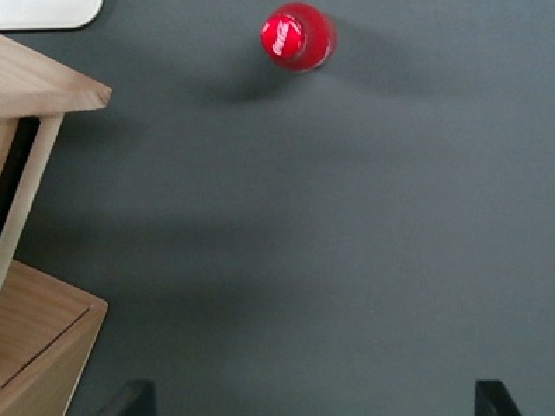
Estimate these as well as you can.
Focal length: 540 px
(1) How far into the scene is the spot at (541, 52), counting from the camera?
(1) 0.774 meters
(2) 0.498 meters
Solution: (2) 0.498 meters
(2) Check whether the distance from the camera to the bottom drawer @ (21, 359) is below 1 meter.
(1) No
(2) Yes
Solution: (2) Yes
